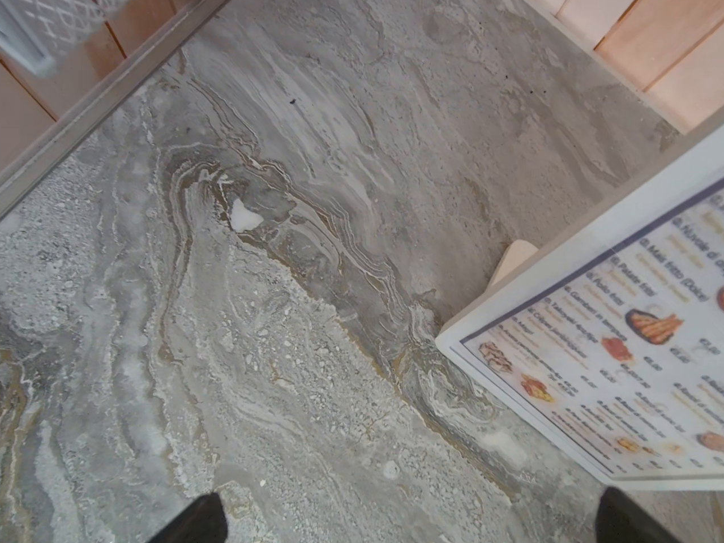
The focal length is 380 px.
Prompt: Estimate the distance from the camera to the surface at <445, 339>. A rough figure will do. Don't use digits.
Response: twenty-four centimetres

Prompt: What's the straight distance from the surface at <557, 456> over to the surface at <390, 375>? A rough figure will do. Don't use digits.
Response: thirteen centimetres

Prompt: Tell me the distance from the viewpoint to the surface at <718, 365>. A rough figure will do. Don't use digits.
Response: fourteen centimetres

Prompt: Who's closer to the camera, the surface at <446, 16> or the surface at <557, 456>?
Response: the surface at <557, 456>

